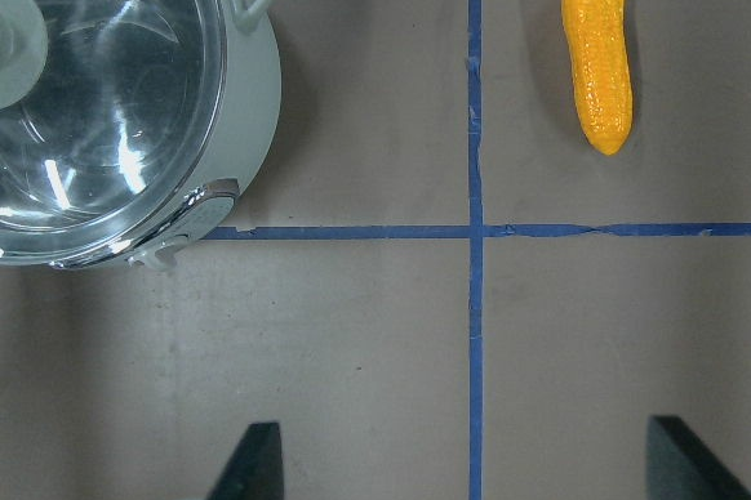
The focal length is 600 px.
[request] Would the lid remain out ahead of the end effector after it moves 0.4 m forward?
A: Yes
B: No
[reply] B
[request] left/right + up/down from the gripper axis to the lid
A: right 0.223 m, up 0.077 m
B: left 0.223 m, down 0.077 m
C: right 0.223 m, down 0.077 m
D: left 0.223 m, up 0.077 m
[reply] D
